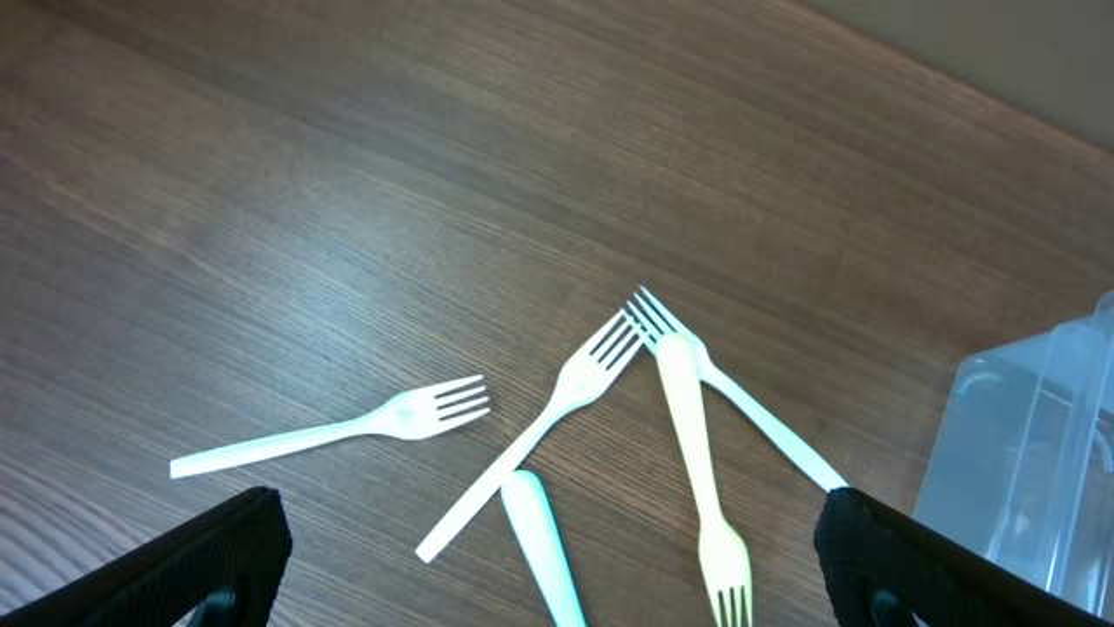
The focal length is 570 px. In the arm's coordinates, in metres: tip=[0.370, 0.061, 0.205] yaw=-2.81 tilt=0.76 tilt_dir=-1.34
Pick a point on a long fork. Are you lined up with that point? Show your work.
Long fork: pixel (601, 357)
Spot straight below the gripper: (517, 495)
Gap right in the image ≈ 0.048 m
Gap up in the image ≈ 0.077 m
Image right, in the arm's axes = (cos(yaw), sin(yaw)) = (cos(-2.81), sin(-2.81)) = (-0.946, -0.326)
Image up, in the arm's axes = (-sin(yaw), cos(yaw)) = (0.326, -0.946)
Move = gap right × image right + gap up × image up = 0.048 × (-0.946, -0.326) + 0.077 × (0.326, -0.946) = (-0.020, -0.088) m
Goal = tip + move = (0.370, 0.061) + (-0.020, -0.088) = (0.350, -0.027) m
Distance to move = √((-0.020)² + (-0.088)²) = 0.090 m
Lined up (within 0.02 m)? 0.090 ≥ 0.02, so no
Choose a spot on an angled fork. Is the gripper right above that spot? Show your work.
Angled fork: pixel (423, 411)
Spot straight below the gripper: (517, 495)
Gap right in the image ≈ -0.052 m
Gap up in the image ≈ 0.043 m
Image right, in the arm's axes = (cos(yaw), sin(yaw)) = (cos(-2.81), sin(-2.81)) = (-0.946, -0.326)
Image up, in the arm's axes = (-sin(yaw), cos(yaw)) = (0.326, -0.946)
Move = gap right × image right + gap up × image up = -0.052 × (-0.946, -0.326) + 0.043 × (0.326, -0.946) = (0.063, -0.024) m
Goal = tip + move = (0.370, 0.061) + (0.063, -0.024) = (0.433, 0.037) m
Distance to move = √(0.063² + (-0.024)²) = 0.067 m
Lined up (within 0.02 m)? 0.067 ≥ 0.02, so no
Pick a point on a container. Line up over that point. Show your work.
Container: pixel (1015, 497)
Spot straight below the gripper: (517, 495)
Gap right in the image ≈ 0.232 m
Gap up in the image ≈ 0.001 m
Image right, in the arm's axes = (cos(yaw), sin(yaw)) = (cos(-2.81), sin(-2.81)) = (-0.946, -0.326)
Image up, in the arm's axes = (-sin(yaw), cos(yaw)) = (0.326, -0.946)
Move = gap right × image right + gap up × image up = 0.232 × (-0.946, -0.326) + 0.001 × (0.326, -0.946) = (-0.219, -0.077) m
Goal = tip + move = (0.370, 0.061) + (-0.219, -0.077) = (0.151, -0.016) m
Distance to move = √((-0.219)² + (-0.077)²) = 0.232 m
Lined up before the move (within 0.02 m)? 0.232 ≥ 0.02, so no
